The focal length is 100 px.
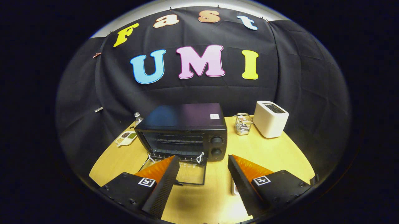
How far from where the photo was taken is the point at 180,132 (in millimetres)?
305

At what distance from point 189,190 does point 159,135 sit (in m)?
0.322

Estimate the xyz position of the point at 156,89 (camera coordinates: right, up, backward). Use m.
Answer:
(-0.378, 0.248, -0.759)

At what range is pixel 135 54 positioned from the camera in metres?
0.569

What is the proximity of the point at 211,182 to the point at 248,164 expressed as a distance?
27.0 cm

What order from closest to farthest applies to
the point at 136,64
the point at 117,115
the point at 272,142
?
the point at 272,142
the point at 136,64
the point at 117,115

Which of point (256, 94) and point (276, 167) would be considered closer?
point (276, 167)

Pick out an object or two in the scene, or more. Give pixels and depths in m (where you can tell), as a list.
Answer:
- divided dish (126, 137): 0.518 m
- wire basket (243, 124)

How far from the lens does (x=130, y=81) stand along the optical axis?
2.231ft

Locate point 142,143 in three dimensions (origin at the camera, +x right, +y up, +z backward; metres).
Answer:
(-0.249, -0.130, -0.356)

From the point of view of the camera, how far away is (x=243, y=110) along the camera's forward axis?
90.0 cm

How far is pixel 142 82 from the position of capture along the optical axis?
2.319 feet

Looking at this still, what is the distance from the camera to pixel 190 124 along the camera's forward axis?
329 millimetres

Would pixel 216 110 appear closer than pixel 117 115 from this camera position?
Yes

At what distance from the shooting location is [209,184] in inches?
10.76

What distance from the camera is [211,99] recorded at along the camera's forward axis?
0.829 meters

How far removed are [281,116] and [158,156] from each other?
587mm

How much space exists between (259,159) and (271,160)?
59mm
